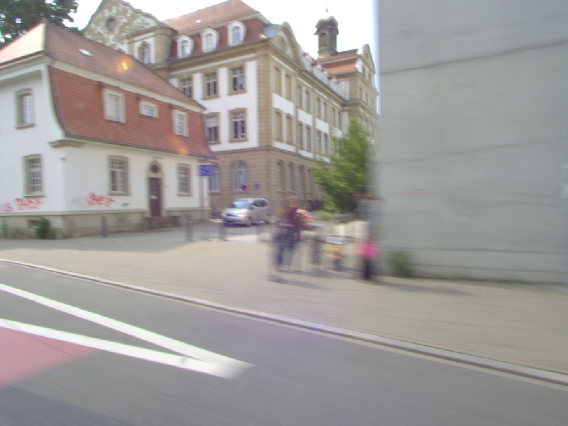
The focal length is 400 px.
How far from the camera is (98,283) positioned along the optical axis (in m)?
8.29

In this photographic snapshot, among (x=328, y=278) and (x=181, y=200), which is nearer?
(x=328, y=278)

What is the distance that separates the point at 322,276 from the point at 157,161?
17264 millimetres

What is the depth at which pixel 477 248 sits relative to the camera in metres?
7.58

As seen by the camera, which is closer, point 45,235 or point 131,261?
point 131,261

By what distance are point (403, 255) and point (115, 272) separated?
6.49m

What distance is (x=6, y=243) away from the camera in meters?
15.8

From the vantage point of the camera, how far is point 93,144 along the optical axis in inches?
738

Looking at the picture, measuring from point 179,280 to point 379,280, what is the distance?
4013 millimetres

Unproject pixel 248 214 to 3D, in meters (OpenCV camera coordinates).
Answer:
(-2.08, 0.06, 23.34)

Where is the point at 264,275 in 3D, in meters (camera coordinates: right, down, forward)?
(-0.42, 1.27, 8.45)

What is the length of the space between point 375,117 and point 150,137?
1717 centimetres

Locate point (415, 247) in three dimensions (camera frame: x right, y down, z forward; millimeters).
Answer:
(2478, 635, 7974)

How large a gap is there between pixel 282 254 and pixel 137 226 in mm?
15434

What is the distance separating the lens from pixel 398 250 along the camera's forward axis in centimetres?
811

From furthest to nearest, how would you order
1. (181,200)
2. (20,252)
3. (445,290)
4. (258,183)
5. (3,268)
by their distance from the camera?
(258,183) > (181,200) > (20,252) > (3,268) > (445,290)

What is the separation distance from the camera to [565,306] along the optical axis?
5954mm

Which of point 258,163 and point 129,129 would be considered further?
point 258,163

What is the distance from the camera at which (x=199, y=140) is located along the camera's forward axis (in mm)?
26978

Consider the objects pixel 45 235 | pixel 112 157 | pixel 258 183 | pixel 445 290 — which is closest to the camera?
pixel 445 290

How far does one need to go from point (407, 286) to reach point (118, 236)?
13.7 m

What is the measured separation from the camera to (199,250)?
477 inches

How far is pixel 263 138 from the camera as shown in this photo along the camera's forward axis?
36.9 meters
